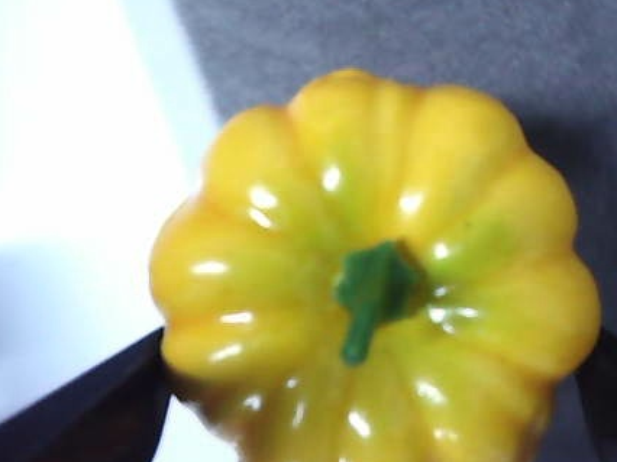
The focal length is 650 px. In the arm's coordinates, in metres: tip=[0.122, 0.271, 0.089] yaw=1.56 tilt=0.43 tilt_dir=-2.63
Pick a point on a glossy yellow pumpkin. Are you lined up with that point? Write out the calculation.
Glossy yellow pumpkin: at (374, 296)
Going straight down, the gripper lands at: (378, 345)
Error right in the picture ≈ 0.007 m
Error up in the picture ≈ 0.015 m
Picture right, in the arm's axes = (cos(yaw), sin(yaw)) = (cos(1.56), sin(1.56)) = (0.011, 1.000)
Picture up, in the arm's axes = (-sin(yaw), cos(yaw)) = (-1.000, 0.011)
Move = error right × picture right + error up × picture up = 0.007 × (0.011, 1.000) + 0.015 × (-1.000, 0.011) = (-0.015, 0.007) m
Target = tip + move = (0.122, 0.271) + (-0.015, 0.007) = (0.107, 0.278) m
Distance to move = √((-0.015)² + 0.007²) = 0.017 m
Lined up (within 0.02 m)? 0.017 < 0.02, so yes
